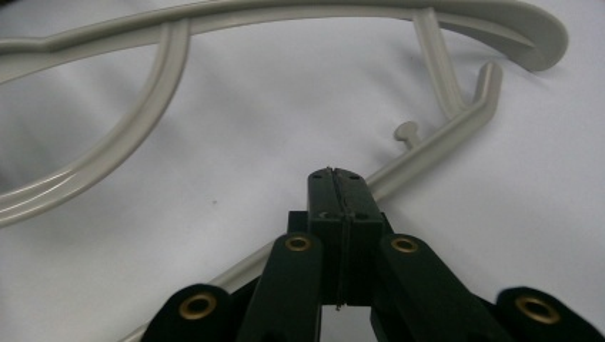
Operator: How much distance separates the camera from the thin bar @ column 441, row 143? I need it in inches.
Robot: 5.6 in
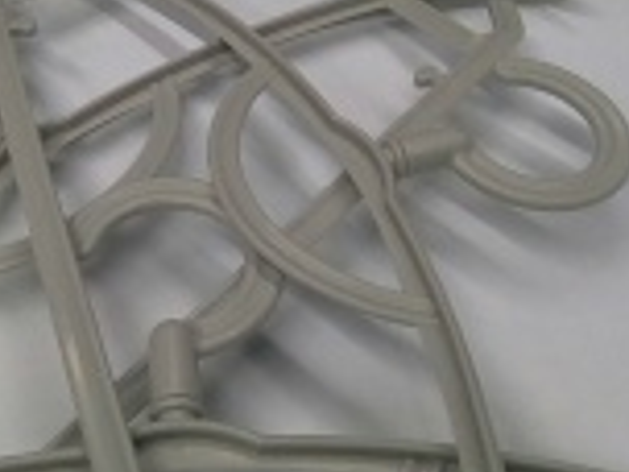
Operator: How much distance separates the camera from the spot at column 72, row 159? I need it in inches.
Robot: 12.3 in
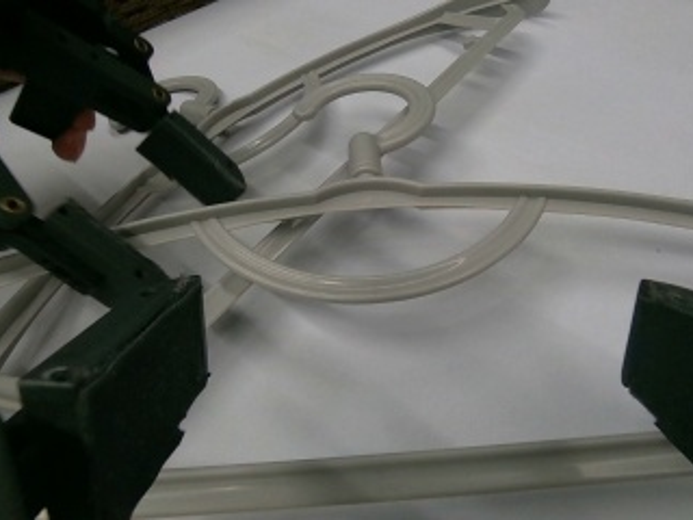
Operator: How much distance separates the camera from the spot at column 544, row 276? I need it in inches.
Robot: 6.9 in
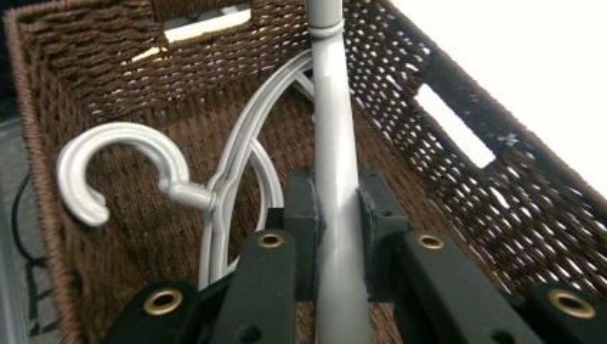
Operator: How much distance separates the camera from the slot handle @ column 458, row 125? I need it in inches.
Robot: 9.3 in
